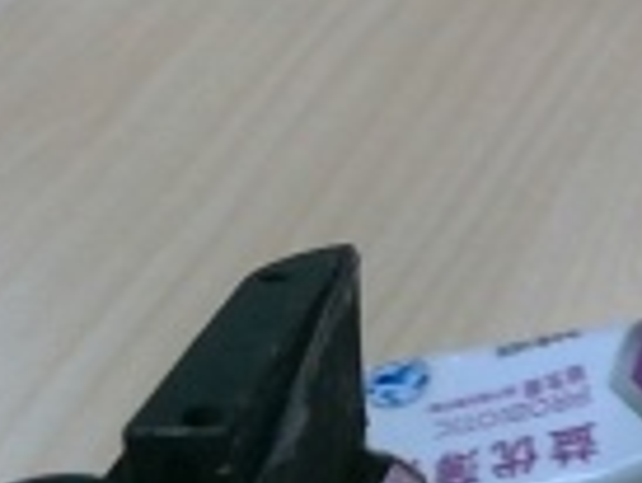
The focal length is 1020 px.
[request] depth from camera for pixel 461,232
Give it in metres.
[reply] 0.221 m
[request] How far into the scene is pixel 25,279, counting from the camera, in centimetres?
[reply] 25.6 cm
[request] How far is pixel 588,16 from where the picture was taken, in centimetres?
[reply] 24.8 cm
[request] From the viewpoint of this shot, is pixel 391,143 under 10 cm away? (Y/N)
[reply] N
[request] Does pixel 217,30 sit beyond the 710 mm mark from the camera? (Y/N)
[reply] N
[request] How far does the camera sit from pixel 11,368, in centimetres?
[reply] 24.1 cm
